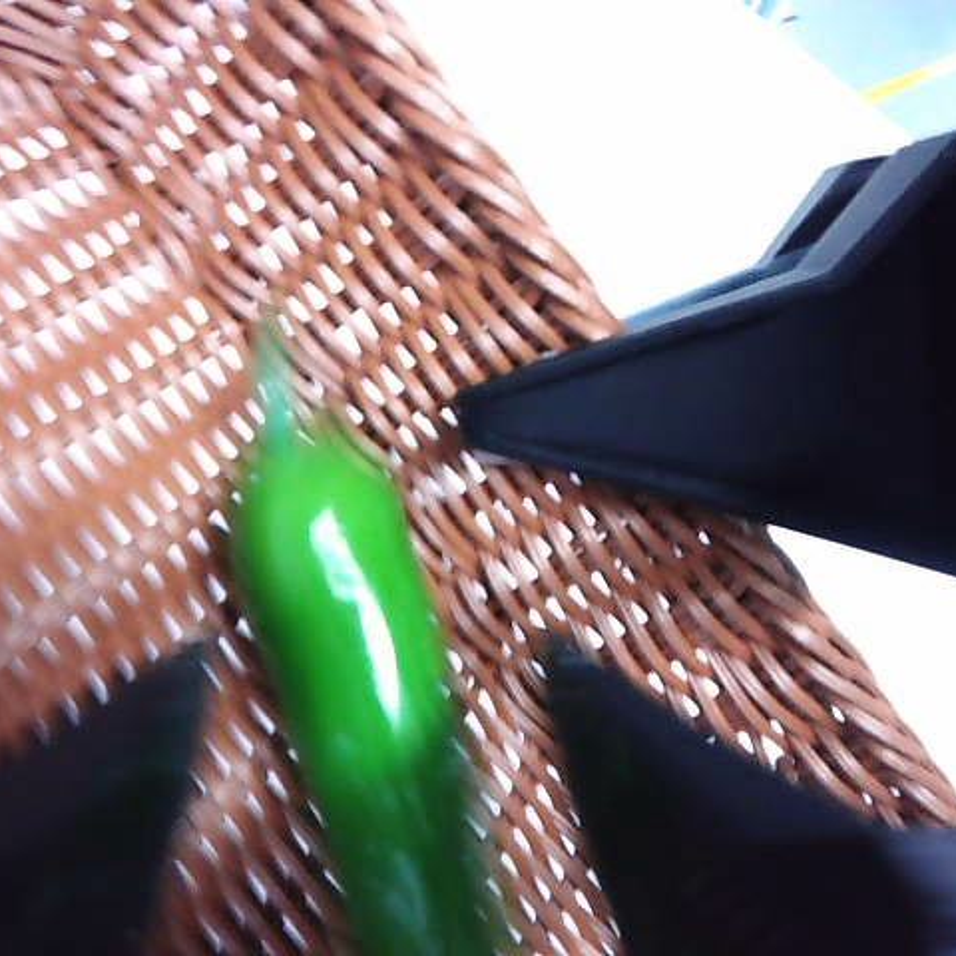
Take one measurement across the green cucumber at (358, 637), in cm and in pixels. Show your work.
Physical size ≈ 2.9 cm
Endpoints: (266, 667), (437, 613)
Size in pixels = sqrt((437 - 266)^2 + (667 - 613)^2) = 179 px
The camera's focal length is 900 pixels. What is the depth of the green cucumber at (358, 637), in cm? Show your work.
Distance from the camera = focal length * physical size / size in pixels = 900 * 2.9 / 179 = 14.6 cm
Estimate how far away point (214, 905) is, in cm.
13.7
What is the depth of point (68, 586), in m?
0.14
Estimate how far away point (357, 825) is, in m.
0.14
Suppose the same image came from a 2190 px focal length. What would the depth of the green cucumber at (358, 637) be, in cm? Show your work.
Distance from the camera = focal length * physical size / size in pixels = 2190 * 2.9 / 179 = 35.5 cm
